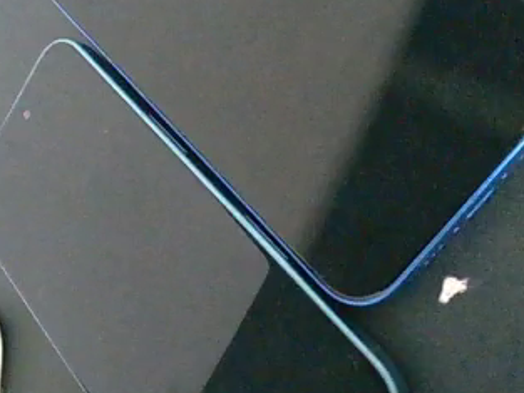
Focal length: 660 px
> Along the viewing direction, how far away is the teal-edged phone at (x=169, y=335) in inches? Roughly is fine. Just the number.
7
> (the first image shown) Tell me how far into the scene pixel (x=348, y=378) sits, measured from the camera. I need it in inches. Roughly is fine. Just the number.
5
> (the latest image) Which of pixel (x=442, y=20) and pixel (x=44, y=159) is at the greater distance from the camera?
pixel (x=44, y=159)
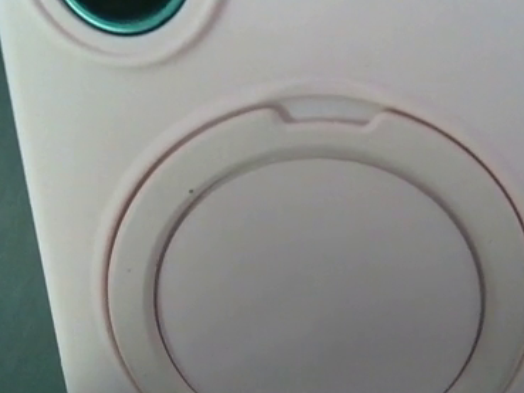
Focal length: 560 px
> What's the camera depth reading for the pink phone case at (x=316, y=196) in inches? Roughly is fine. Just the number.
3
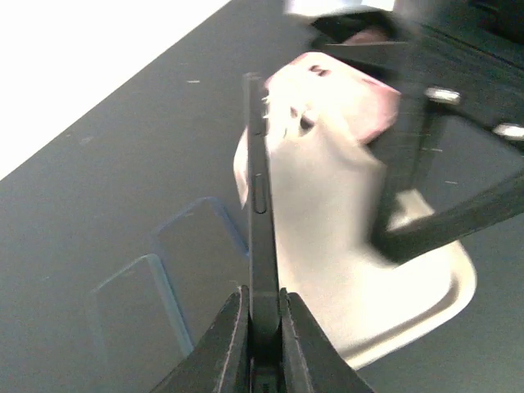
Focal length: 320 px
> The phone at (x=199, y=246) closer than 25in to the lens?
Yes
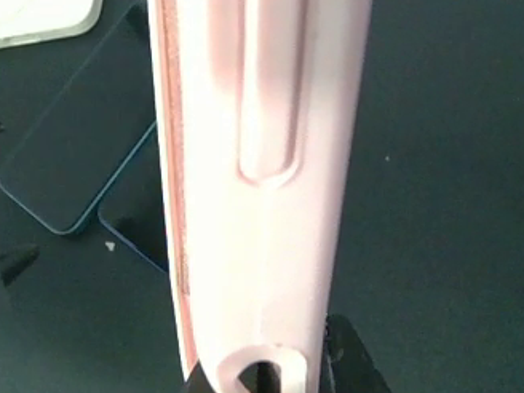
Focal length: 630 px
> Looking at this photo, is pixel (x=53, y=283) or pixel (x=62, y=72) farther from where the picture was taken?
pixel (x=62, y=72)
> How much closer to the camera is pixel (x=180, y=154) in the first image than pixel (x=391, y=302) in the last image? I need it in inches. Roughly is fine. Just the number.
5
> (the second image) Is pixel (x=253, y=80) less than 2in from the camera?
No
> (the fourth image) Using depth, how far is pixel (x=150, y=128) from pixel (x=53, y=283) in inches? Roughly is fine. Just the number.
4
